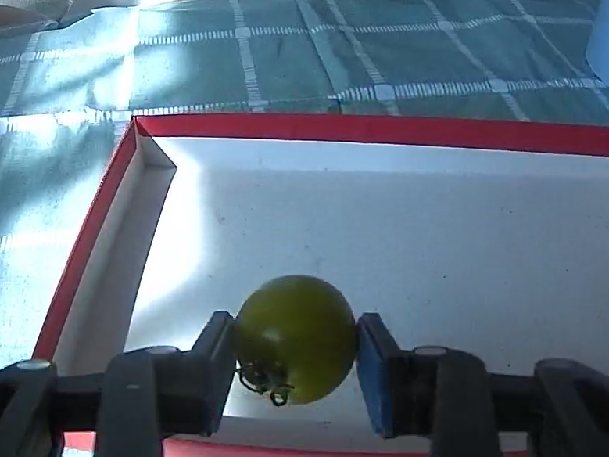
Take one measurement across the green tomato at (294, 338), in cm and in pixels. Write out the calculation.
Physical span ≈ 3.3 cm
Endpoints: (286, 275), (303, 403)
Span in pixels = √((303 − 286)² + (403 − 275)²) = 129 px
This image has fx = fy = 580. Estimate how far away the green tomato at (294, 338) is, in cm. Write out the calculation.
Distance = focal length × physical span / span in pixels = 580 × 3.3 / 129 = 14.8 cm
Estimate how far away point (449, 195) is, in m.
0.318
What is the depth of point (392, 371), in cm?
10.5
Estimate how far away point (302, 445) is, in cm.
21.3
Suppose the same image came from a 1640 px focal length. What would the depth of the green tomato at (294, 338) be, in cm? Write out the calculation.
Distance = focal length × physical span / span in pixels = 1640 × 3.3 / 129 = 42.0 cm
